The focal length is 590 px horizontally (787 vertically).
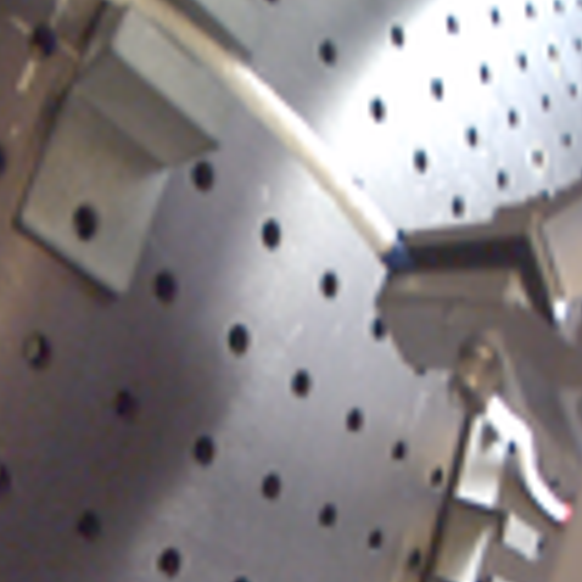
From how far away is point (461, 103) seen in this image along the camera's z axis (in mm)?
223

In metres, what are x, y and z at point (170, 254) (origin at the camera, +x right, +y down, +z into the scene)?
(-0.031, -0.007, 0.148)

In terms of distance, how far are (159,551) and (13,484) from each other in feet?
0.136

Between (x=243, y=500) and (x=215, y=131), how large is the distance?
0.264ft

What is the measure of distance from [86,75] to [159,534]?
0.288 ft

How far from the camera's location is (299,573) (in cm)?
17.5

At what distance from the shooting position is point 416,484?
20.9 cm

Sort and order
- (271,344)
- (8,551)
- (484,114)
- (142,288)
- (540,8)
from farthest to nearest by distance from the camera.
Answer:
(540,8) > (484,114) > (271,344) > (142,288) > (8,551)

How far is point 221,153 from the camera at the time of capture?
157mm

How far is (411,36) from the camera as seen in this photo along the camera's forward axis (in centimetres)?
20.4

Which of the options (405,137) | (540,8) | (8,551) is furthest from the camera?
(540,8)

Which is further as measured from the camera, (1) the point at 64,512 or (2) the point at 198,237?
(2) the point at 198,237

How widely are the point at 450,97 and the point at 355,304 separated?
0.079 meters

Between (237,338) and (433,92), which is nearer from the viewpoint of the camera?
(237,338)

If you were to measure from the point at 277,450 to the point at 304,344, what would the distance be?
2.5 cm

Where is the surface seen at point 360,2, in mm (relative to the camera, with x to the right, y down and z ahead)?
(24, -73, 189)

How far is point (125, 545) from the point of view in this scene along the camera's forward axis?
0.140m

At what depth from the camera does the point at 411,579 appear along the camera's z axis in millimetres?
208

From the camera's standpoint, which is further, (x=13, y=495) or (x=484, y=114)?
(x=484, y=114)

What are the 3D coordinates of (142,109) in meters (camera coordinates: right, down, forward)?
(-0.032, -0.030, 0.123)

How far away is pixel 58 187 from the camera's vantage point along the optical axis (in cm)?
12.6

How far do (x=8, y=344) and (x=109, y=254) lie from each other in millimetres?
28

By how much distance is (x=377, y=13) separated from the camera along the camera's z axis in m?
0.194
